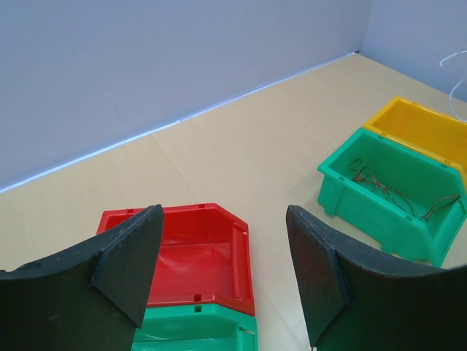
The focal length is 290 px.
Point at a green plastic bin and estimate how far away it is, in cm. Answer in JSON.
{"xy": [419, 177], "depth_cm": 40.2}
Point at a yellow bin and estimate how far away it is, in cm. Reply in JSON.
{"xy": [428, 131], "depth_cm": 47.4}
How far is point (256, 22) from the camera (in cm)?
55.7
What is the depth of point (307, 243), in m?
0.109
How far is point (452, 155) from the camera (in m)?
0.464
